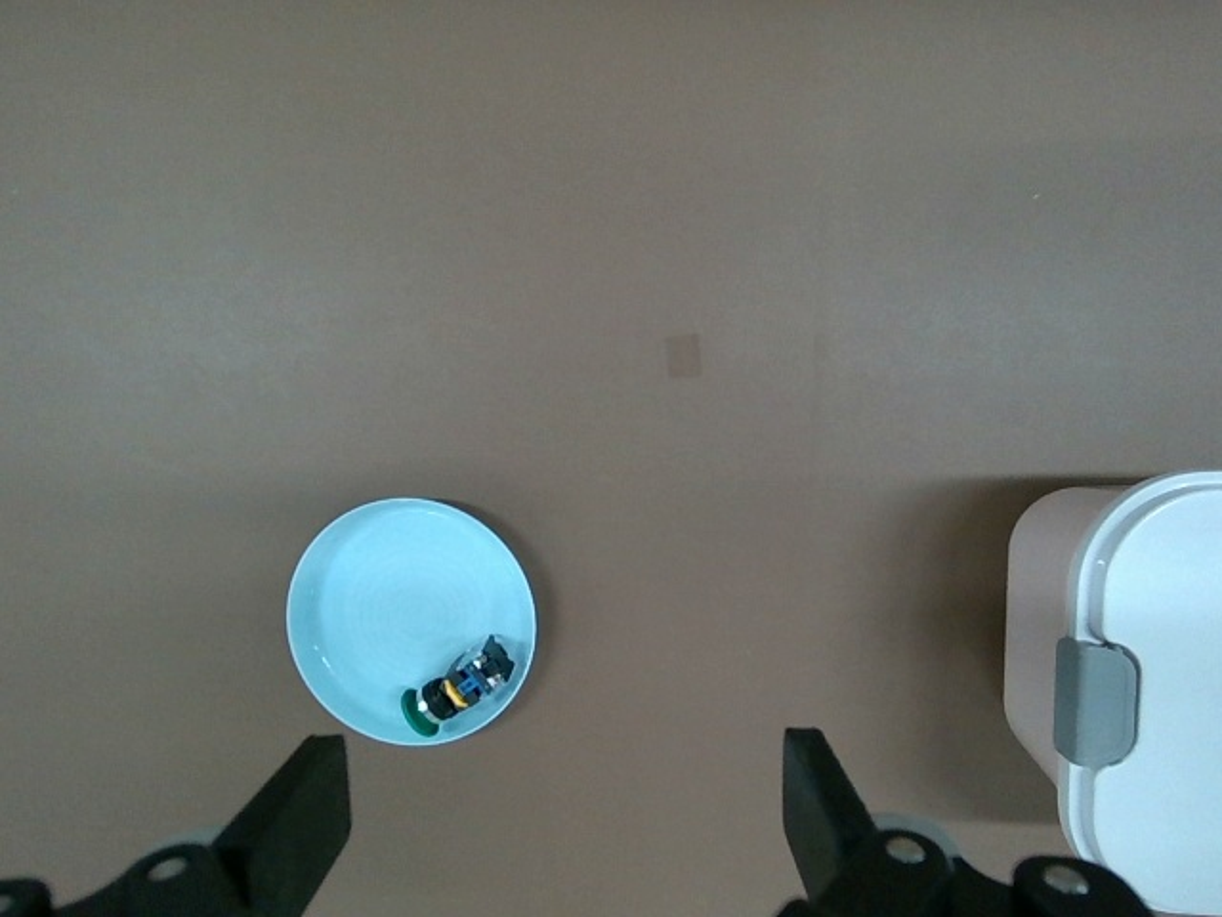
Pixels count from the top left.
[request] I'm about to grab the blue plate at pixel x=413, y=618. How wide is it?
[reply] 18.5 cm.
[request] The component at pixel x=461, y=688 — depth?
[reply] 51.7 cm.
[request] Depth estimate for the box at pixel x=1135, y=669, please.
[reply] 37.6 cm.
